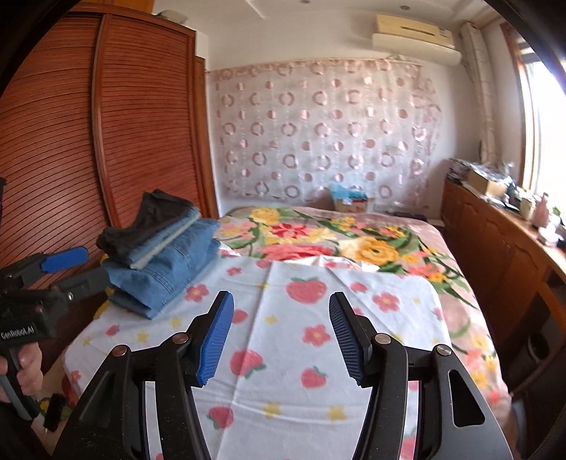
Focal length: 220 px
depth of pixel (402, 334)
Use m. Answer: 0.34 m
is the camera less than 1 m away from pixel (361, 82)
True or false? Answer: false
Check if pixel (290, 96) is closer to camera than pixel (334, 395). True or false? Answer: false
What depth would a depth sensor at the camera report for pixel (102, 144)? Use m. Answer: 0.61 m
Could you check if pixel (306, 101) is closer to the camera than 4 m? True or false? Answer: true
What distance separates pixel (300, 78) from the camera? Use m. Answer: 1.64 m
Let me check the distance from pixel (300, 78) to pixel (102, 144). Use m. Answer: 1.75 m
